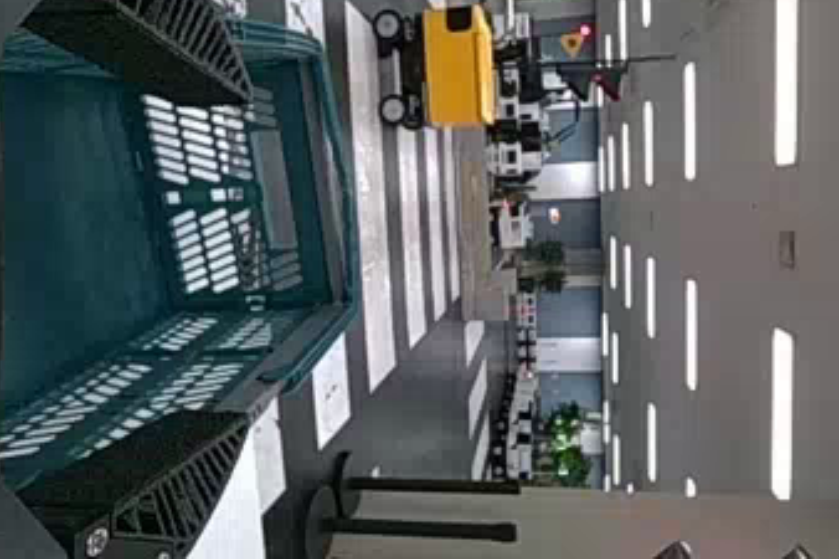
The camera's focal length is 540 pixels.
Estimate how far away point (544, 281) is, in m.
13.579
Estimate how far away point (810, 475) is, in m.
3.399
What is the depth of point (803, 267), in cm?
343.8
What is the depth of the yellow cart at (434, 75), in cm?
325.9
